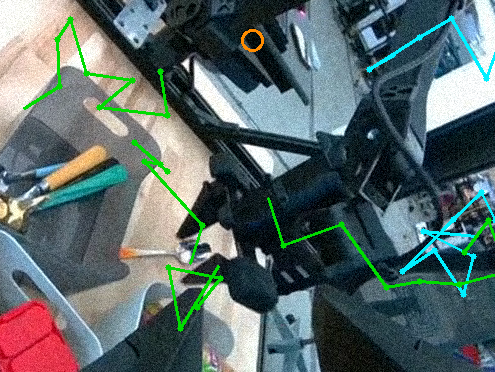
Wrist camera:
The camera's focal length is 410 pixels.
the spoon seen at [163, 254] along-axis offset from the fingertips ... 39.5 cm
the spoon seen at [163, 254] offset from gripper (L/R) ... 8.9 cm left
